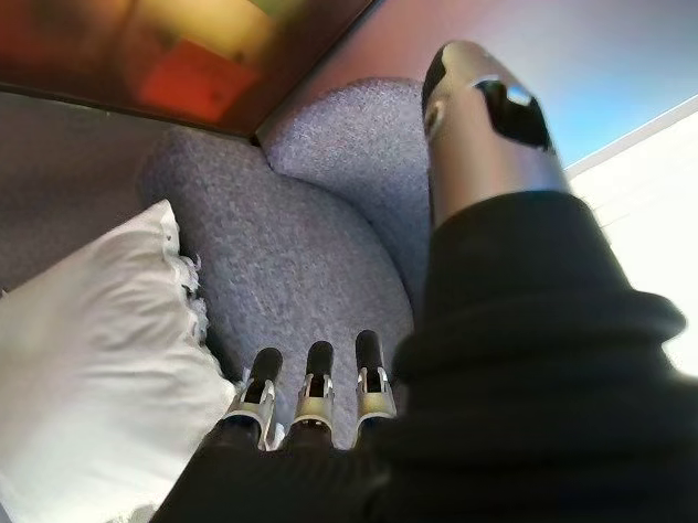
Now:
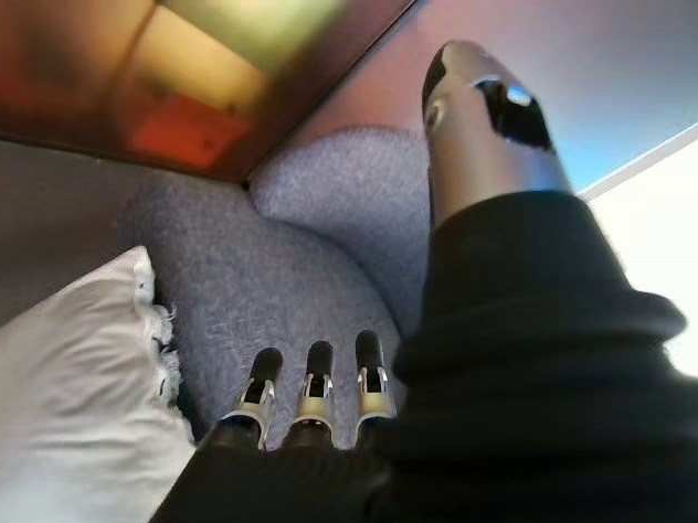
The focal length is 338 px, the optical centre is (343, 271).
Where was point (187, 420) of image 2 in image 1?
[215, 358]
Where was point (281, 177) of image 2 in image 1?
[294, 133]
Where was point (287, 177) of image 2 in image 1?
[301, 133]
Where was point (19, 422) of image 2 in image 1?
[71, 355]
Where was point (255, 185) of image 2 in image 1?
[269, 142]
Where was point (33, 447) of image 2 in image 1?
[86, 376]
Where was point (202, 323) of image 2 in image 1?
[226, 274]
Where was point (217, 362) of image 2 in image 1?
[241, 308]
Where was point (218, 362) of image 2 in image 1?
[242, 308]
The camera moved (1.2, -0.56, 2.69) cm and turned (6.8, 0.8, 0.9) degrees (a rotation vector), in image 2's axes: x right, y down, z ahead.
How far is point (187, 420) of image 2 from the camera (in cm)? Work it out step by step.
Match in image 1: (215, 358)
Lens distortion: small
Corrected for the turn = (215, 358) rotated by (-6.8, -0.8, -0.9) degrees = (206, 405)
Shift in x = 206 − 187 = 19 px
Pixels from centre = 206 − 343 = -137 px
Depth = (focal length × move right − pixels from centre × move ahead) / shift = (338 × 1.2 − (-137) × 2.69) / 19 = (405.6 − (-368.53)) / 19 = 774.13 / 19 = 40.7 cm
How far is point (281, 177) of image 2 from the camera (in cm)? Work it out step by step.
Match in image 1: (294, 133)
Lens distortion: small
Corrected for the turn = (294, 133) rotated by (-6.8, -0.8, -0.9) degrees = (289, 178)
Shift in x = 289 − 281 = 8 px, too small to triangulate
Estimated depth ≈ 60.9 cm
